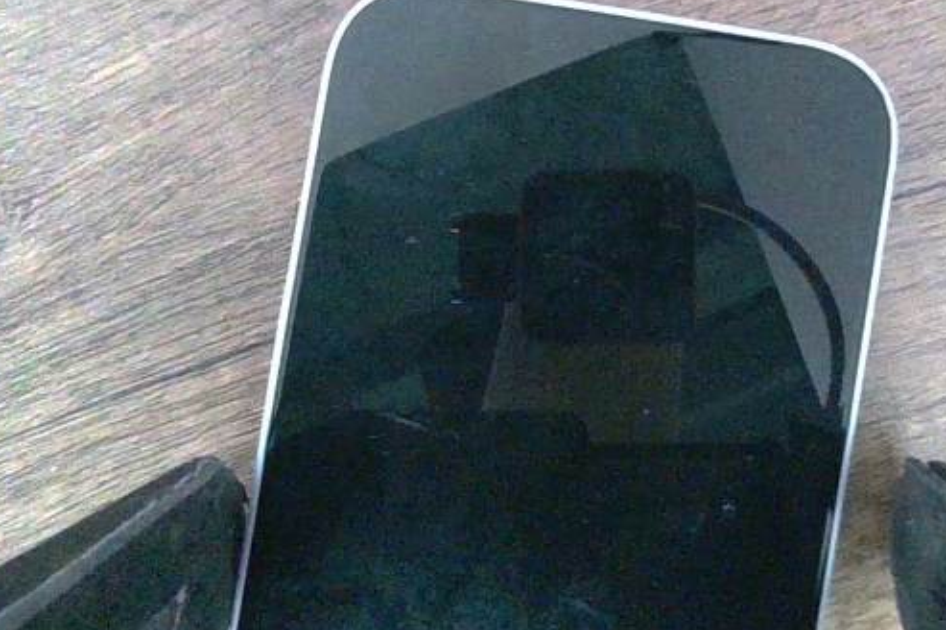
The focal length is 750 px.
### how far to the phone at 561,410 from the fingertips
0.5 in.

